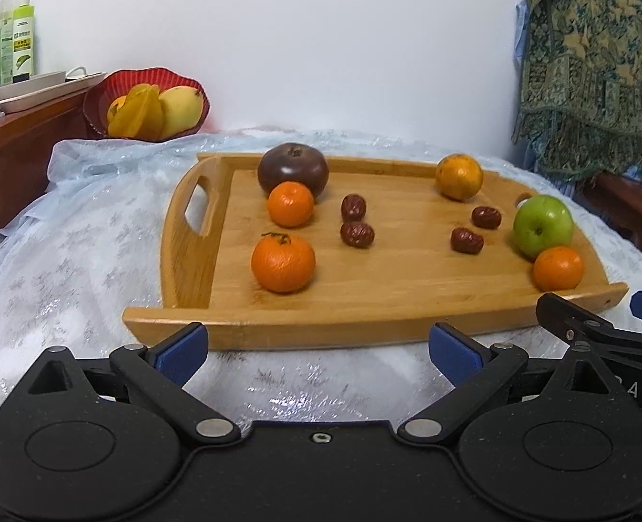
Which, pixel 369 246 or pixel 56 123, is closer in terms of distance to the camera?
pixel 369 246

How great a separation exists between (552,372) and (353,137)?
1.803 feet

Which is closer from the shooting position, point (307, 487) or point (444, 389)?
point (307, 487)

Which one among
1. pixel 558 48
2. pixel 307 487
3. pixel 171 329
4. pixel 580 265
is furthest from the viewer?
pixel 558 48

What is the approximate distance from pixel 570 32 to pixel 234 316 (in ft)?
2.834

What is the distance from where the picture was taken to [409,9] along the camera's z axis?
57.8 cm

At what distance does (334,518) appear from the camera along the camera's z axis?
0.042 meters

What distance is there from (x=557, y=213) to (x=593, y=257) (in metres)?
0.061

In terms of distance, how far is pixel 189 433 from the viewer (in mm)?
59

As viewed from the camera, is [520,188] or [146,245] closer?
[146,245]

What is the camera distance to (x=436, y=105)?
2.311 ft

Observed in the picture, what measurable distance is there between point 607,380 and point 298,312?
14.4 centimetres

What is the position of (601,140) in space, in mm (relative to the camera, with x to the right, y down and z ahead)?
(695, -283, 635)

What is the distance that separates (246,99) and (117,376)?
2.210 feet

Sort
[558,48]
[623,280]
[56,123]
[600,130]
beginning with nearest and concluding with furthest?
[623,280] → [56,123] → [558,48] → [600,130]

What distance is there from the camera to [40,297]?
7.88 inches

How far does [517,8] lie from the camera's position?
22.51 inches

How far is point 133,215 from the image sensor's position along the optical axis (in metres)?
0.291

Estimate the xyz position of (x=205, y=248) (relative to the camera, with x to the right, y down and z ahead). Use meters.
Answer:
(-0.079, -0.008, 0.235)

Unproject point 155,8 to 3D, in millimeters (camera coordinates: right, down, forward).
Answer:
(-326, -484, 507)

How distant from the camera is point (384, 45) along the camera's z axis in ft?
2.032

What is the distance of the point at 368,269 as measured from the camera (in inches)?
9.83

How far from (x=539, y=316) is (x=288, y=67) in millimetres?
643
